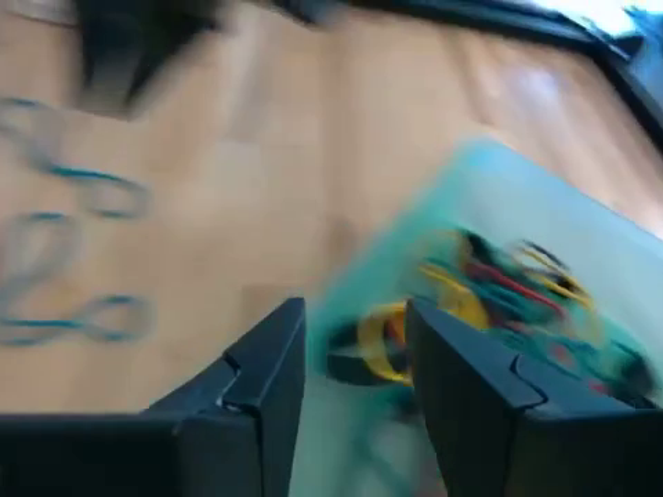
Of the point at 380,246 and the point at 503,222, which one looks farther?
the point at 503,222

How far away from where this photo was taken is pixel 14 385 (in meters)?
0.208

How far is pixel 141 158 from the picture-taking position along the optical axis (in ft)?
1.027

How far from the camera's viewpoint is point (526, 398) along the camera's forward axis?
0.208ft

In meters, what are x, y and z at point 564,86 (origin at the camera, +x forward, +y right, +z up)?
(0.520, 0.268, 0.187)

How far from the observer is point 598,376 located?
0.266 m

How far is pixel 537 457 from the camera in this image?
5.8 centimetres

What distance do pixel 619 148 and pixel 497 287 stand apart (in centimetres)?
29.5

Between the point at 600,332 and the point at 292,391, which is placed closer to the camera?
the point at 292,391

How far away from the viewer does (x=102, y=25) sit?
0.218m

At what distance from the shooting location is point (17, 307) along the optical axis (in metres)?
0.231

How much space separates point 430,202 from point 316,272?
11.5 cm

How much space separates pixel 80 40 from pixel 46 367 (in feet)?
0.536

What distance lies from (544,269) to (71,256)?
0.952 ft

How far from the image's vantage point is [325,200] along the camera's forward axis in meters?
0.325

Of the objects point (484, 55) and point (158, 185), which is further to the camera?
point (484, 55)

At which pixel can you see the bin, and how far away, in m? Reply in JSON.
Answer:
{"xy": [602, 262], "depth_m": 0.342}

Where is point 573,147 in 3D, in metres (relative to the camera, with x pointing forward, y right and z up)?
(0.439, 0.236, 0.099)
